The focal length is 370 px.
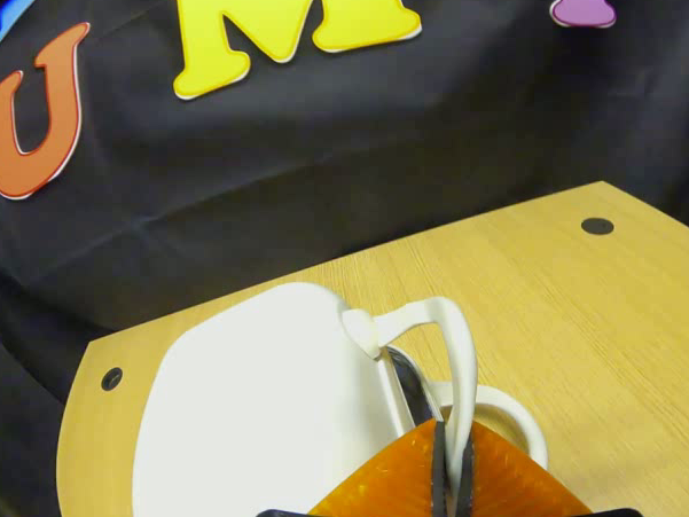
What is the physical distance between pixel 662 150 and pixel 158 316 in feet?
3.348

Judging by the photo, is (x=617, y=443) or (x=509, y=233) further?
(x=509, y=233)

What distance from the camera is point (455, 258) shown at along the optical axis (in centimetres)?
51.5

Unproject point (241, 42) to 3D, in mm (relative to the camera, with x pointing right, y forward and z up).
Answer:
(-164, 390, 313)

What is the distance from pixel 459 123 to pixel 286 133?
9.56 inches

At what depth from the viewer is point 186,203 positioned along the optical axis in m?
0.501

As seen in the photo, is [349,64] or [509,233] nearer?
[349,64]

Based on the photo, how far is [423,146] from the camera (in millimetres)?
489

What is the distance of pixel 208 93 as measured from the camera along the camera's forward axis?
1.386 feet

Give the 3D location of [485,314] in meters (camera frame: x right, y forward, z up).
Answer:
(0.168, 0.408, -0.078)

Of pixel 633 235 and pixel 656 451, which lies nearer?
pixel 656 451

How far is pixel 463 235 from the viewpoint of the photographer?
0.555m

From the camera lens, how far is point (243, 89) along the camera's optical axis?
0.426 metres

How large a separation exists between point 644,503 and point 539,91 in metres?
0.612

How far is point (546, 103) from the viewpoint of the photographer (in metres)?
0.452

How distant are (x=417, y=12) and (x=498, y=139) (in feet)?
0.831

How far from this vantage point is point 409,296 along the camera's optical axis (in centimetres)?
47.7

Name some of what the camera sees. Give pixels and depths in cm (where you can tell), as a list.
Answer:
- wooden worktop (679, 382): 23.1 cm
- lid handle (453, 358)
- base handle (518, 415): 23.8 cm
- suitcase (255, 429)
